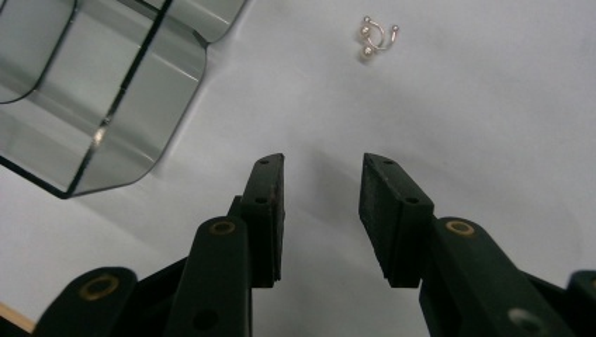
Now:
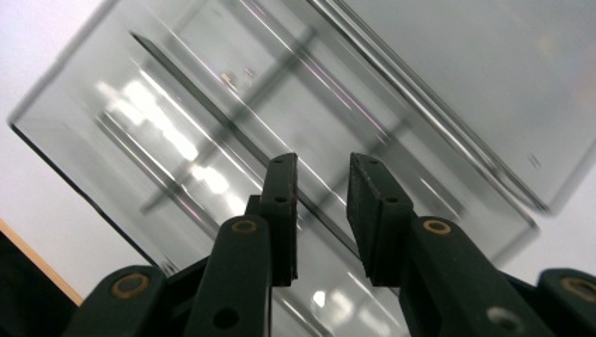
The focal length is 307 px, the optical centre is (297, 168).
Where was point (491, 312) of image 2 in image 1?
on the gripper
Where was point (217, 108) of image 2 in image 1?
out of view
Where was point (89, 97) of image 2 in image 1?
out of view
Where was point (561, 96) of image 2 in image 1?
out of view
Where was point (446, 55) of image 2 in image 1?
out of view
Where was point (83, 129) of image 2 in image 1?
out of view
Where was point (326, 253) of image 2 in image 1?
[125, 47]
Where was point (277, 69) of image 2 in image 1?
out of view
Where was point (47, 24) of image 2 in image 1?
out of view
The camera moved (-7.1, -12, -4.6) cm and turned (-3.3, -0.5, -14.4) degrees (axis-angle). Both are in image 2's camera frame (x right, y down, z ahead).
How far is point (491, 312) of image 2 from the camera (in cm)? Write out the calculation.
Same point in image 1: it moves with the camera, so can't triangulate
Depth: about 4.7 cm
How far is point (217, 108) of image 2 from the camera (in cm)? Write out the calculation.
Same point in image 1: out of view, so can't triangulate
Depth: about 16.4 cm
